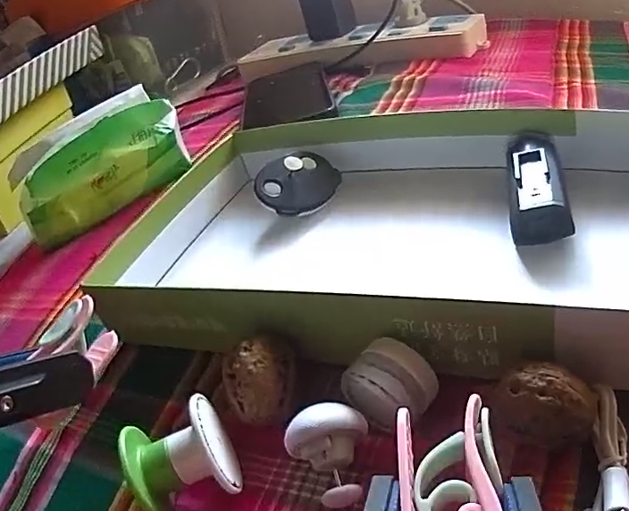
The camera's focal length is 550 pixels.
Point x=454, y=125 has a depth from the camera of 27.9 centimeters.
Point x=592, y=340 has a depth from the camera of 14.4 centimeters.
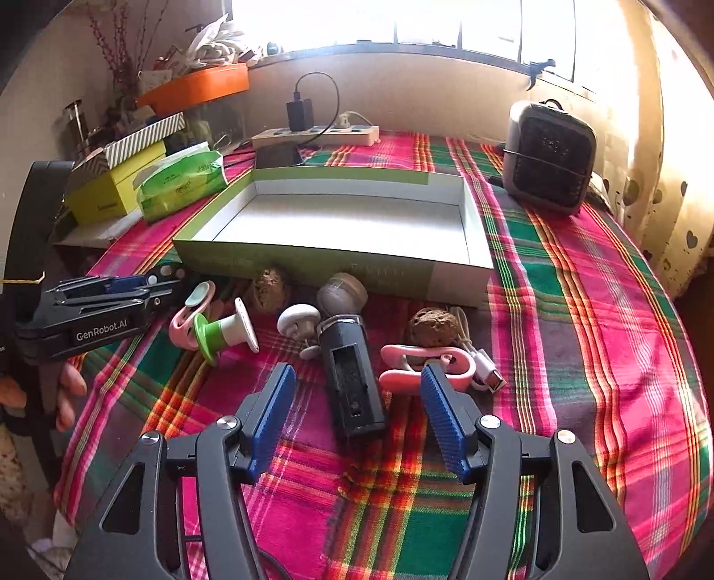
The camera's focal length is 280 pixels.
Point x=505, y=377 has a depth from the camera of 13.9 centimeters.
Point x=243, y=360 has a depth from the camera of 15.5 centimeters.
